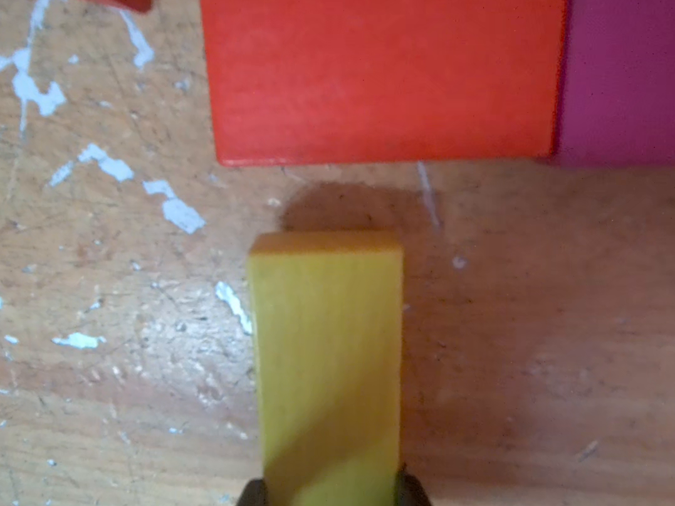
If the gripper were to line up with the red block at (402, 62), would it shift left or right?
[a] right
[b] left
[a] right
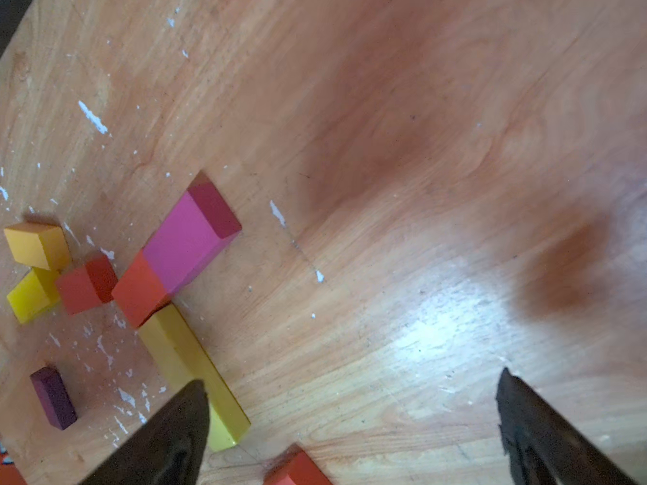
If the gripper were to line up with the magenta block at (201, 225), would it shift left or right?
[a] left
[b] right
[a] left
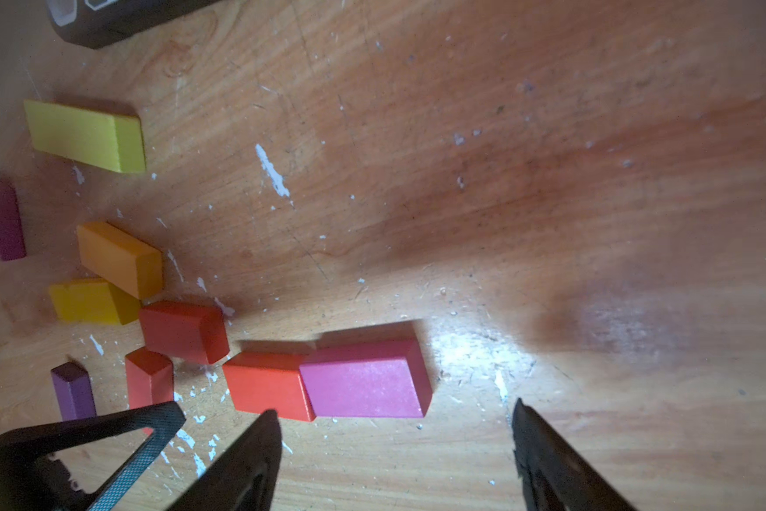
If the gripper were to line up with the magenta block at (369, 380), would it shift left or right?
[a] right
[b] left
[b] left
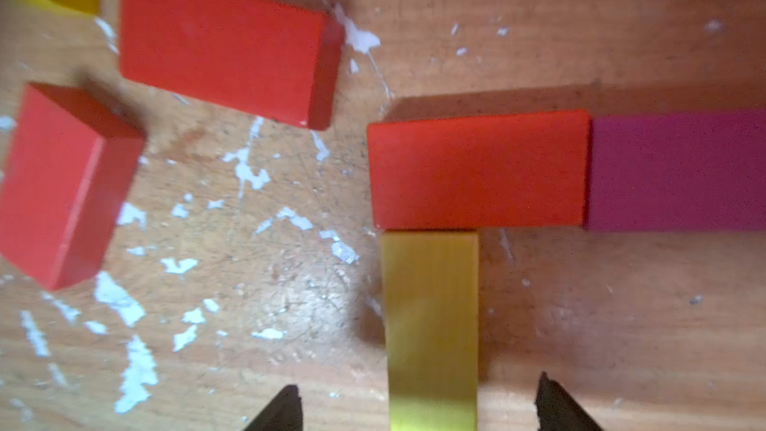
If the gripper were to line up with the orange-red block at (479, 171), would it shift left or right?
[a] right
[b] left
[a] right
